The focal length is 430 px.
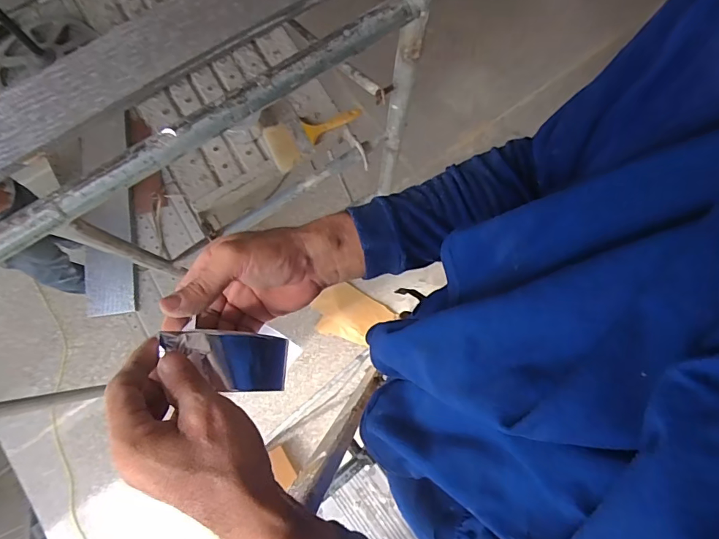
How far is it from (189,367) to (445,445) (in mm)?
183

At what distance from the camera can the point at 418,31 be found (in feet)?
2.129

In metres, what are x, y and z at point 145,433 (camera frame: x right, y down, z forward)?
(-0.130, 0.100, 0.261)

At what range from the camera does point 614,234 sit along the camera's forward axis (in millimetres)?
190

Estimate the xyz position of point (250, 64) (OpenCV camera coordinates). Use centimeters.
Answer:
(-25.7, -48.3, 101.2)

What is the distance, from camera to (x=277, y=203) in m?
0.962

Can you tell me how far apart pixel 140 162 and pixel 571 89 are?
2559 mm

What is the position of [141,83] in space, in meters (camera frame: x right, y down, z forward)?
(-0.482, -0.411, 0.950)

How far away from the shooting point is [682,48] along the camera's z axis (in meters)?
0.186

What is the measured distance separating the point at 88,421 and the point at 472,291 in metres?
2.322

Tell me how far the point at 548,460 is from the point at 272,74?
0.549 metres

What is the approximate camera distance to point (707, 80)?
17.5 cm

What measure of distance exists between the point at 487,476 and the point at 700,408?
0.123 meters

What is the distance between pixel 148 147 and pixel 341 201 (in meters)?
1.703

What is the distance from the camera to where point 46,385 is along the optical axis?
2.062 metres

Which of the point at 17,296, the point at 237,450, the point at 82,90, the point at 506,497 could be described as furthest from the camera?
the point at 17,296

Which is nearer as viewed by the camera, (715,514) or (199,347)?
(715,514)

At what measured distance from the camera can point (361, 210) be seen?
0.370 meters

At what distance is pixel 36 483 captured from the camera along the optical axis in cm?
200.1

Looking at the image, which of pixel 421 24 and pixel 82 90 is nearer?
pixel 421 24

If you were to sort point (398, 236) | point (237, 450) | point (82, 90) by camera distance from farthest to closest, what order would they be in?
1. point (82, 90)
2. point (398, 236)
3. point (237, 450)

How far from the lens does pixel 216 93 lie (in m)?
1.002

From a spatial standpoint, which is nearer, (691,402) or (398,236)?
(691,402)
